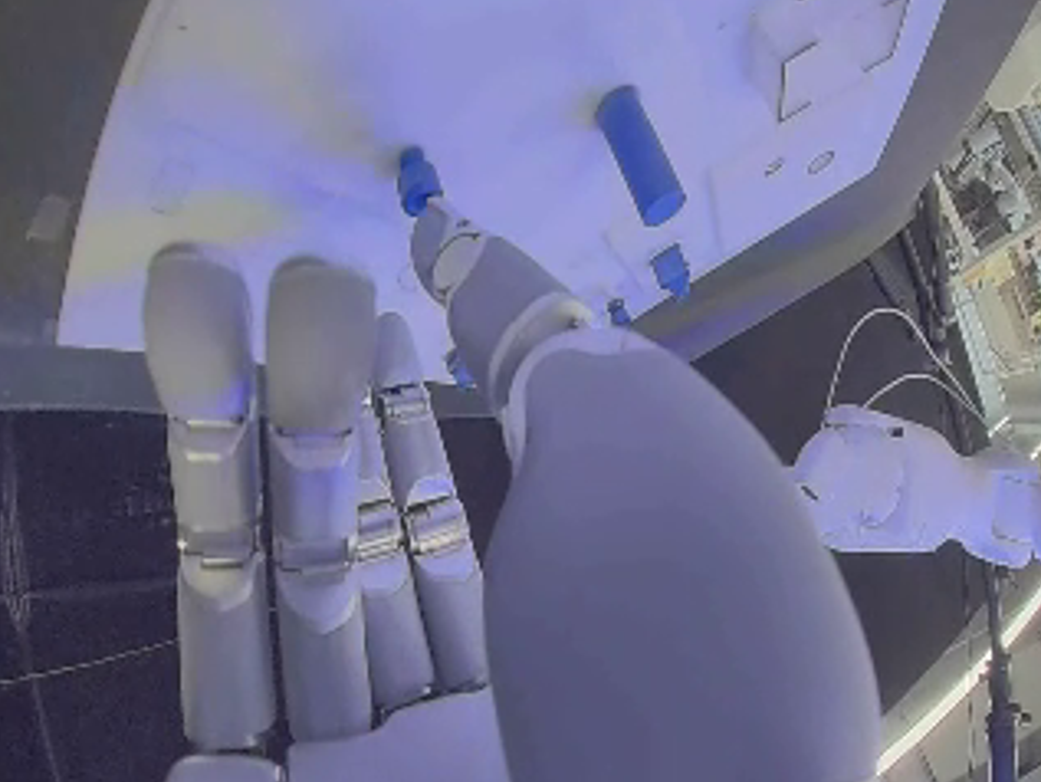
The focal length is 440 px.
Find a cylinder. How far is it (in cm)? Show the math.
Location: (655, 188)
Edge pixels: (608, 92), (668, 216)
Size in pixels = √((668 - 608)² + (216 - 92)²) = 138 px
Real size ≈ 4.3 cm
Depth = focal length × real size / size in pixels = 440 × 4.3 / 138 = 13.7 cm
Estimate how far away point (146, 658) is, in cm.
48.4
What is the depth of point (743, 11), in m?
0.125
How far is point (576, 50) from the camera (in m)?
0.127
